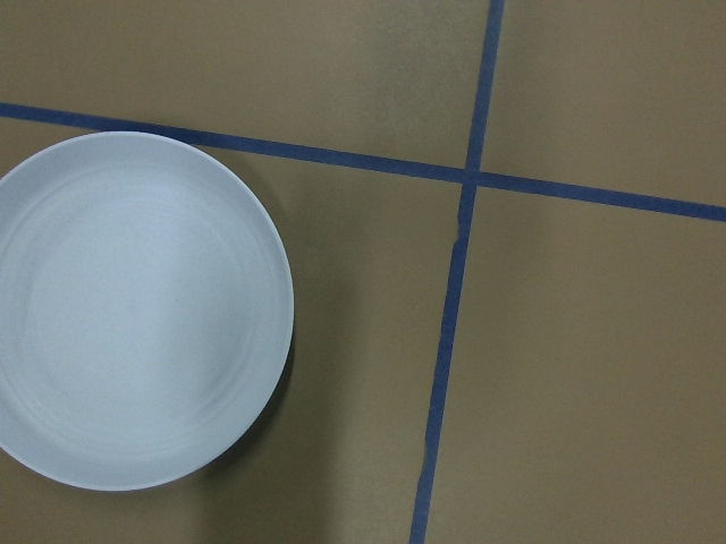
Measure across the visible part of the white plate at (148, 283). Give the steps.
Real span: about 22.5 cm
Opposite edges: (146, 134), (146, 486)
Span in the image = 486 - 134 = 352 px
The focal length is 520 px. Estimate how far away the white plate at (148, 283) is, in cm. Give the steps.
Distance from the camera = focal length * real span / span in the image = 520 * 22.5 / 352 = 33.2 cm
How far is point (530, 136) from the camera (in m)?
0.36
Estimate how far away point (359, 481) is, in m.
0.35
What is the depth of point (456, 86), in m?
0.36
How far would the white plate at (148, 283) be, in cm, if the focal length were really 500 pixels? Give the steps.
Distance from the camera = focal length * real span / span in the image = 500 * 22.5 / 352 = 32.0 cm
